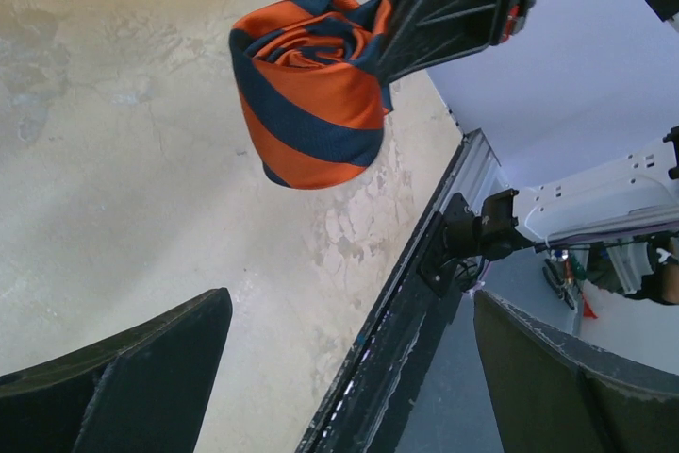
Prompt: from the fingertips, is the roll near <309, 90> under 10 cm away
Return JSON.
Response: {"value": true}

